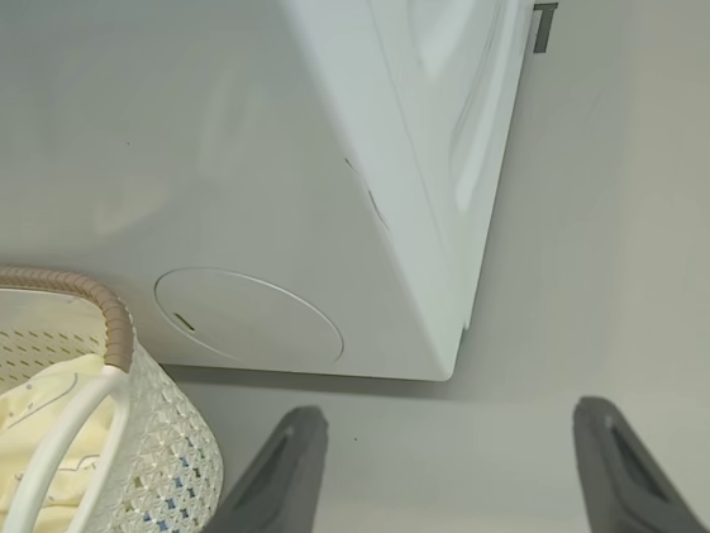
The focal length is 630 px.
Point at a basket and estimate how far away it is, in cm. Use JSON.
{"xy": [149, 480], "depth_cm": 30.1}
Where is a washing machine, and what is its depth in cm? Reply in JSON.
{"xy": [390, 77], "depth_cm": 25.0}
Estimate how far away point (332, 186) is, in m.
0.24
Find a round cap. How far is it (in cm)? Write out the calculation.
Pixel: (248, 315)
Endpoints: (156, 284), (338, 355)
Apparent size = √((338 - 156)² + (355 - 284)²) = 195 px
Actual size ≈ 10.2 cm
Depth = focal length · actual size / apparent size = 630 · 10.2 / 195 = 33.0 cm
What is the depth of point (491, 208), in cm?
42.5
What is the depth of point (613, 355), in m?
0.38
